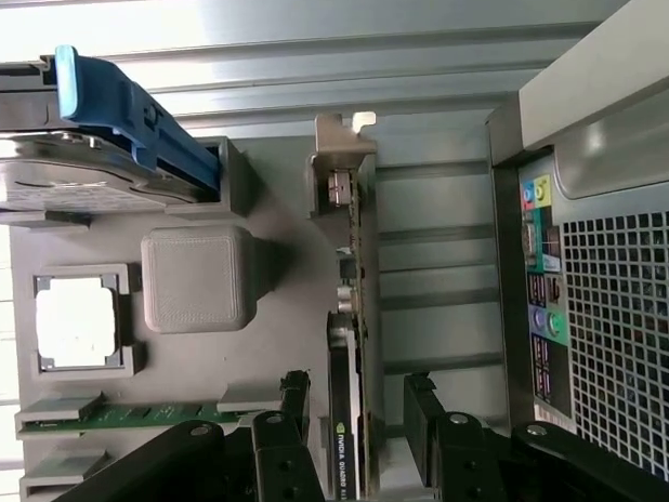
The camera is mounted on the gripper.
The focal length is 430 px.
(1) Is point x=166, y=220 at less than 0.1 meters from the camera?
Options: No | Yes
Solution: No
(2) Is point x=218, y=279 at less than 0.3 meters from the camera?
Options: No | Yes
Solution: Yes
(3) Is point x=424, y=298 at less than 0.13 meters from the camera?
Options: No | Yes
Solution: No
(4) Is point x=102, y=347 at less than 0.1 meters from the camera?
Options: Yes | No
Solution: No
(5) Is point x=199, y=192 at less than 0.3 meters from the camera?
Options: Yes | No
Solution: Yes
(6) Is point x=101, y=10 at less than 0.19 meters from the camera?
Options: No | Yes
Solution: No
